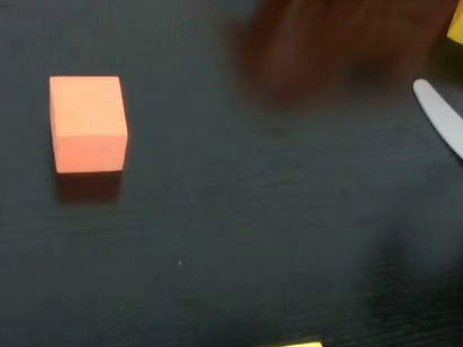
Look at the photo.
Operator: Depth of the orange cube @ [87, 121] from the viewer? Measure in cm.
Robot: The depth is 35.4 centimetres.
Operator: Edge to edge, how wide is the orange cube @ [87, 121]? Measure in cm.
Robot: Approximately 3.8 centimetres.
